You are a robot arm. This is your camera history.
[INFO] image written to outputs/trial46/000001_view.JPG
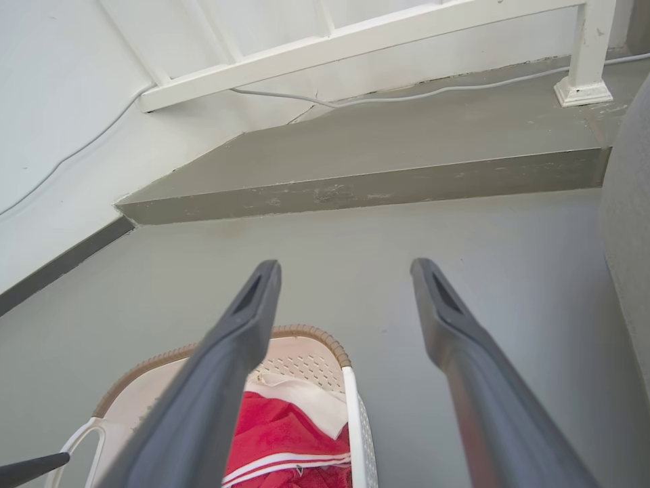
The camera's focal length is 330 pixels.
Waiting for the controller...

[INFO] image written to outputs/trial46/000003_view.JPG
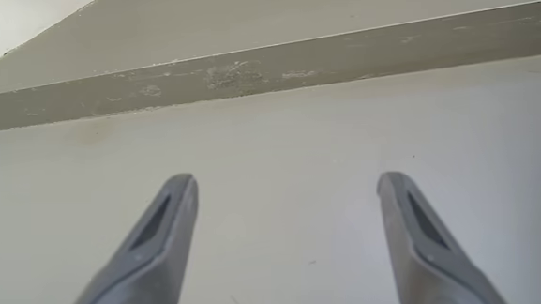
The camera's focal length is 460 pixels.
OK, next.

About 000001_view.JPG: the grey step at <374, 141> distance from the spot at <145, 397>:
545 millimetres
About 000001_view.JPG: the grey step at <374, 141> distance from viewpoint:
640 millimetres
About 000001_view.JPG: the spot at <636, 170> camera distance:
242 millimetres
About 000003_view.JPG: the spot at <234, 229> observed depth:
510 millimetres
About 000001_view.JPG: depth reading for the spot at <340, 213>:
646 millimetres
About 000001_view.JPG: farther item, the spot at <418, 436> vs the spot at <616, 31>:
The spot at <616, 31>
